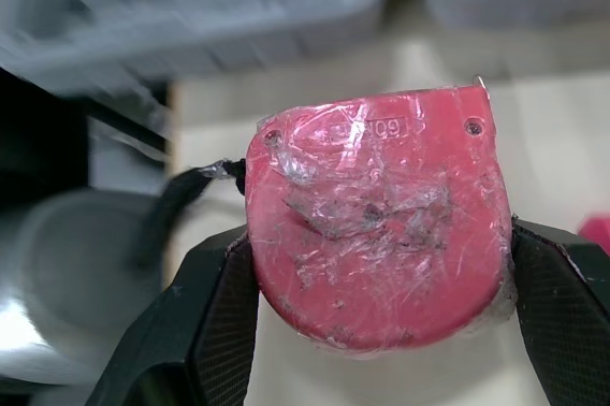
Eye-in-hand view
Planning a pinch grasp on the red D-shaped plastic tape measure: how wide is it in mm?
55
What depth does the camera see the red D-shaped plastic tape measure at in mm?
88
